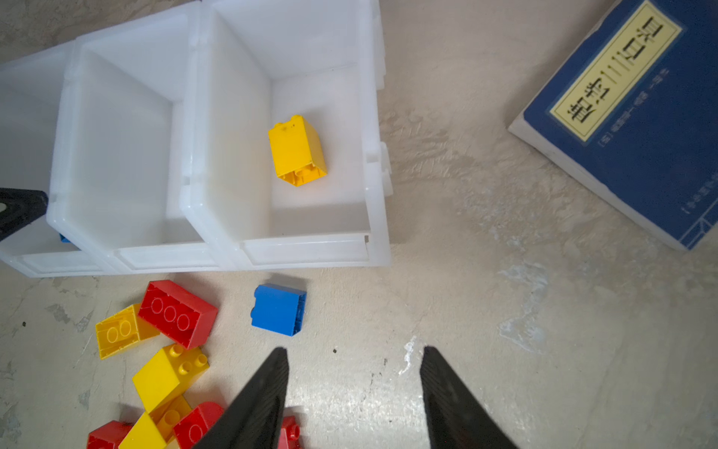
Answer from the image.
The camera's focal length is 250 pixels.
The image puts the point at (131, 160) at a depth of 23 cm.
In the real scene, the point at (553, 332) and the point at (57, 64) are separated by 44 cm, point to point.
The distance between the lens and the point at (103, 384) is 26 cm.
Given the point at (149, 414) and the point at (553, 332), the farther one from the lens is the point at (149, 414).
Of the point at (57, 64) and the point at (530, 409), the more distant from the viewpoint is the point at (57, 64).
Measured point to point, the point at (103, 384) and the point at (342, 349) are 26 cm apart.
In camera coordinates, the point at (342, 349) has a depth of 21 cm.
